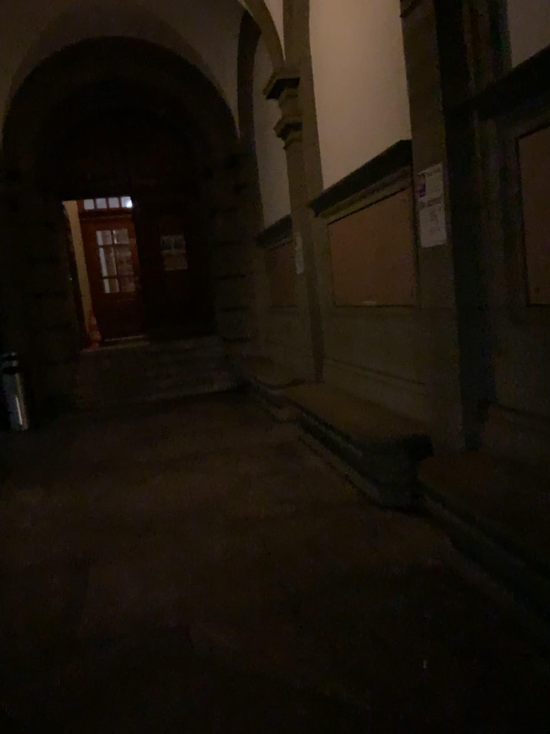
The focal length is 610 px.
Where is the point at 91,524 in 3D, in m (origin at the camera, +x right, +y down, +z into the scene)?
(-1.24, 1.13, 4.18)

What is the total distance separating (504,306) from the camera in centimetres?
304

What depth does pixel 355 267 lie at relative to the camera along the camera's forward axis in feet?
16.1

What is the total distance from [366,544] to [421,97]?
244 centimetres

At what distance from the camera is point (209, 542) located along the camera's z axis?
143 inches

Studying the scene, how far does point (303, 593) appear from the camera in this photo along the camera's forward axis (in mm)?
2912

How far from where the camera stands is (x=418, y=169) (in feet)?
11.2

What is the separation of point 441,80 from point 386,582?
2.53m

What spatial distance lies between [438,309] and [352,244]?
1.44m

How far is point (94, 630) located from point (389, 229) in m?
3.15

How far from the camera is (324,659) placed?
7.81 ft

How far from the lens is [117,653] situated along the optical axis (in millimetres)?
2584

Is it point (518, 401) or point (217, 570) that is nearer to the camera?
point (518, 401)

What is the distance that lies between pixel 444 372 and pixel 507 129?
1.41m

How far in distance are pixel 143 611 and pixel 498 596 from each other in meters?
1.63

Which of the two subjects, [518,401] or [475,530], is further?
[518,401]

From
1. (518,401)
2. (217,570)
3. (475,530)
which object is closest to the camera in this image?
(475,530)

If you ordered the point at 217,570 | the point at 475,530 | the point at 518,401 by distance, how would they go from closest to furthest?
the point at 475,530 < the point at 518,401 < the point at 217,570

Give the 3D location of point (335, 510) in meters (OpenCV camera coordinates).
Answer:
(0.39, 0.97, 3.94)

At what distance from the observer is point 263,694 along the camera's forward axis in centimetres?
222

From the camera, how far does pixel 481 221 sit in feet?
10.2

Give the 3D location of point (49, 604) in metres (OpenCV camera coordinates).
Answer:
(-1.14, 1.25, 3.10)
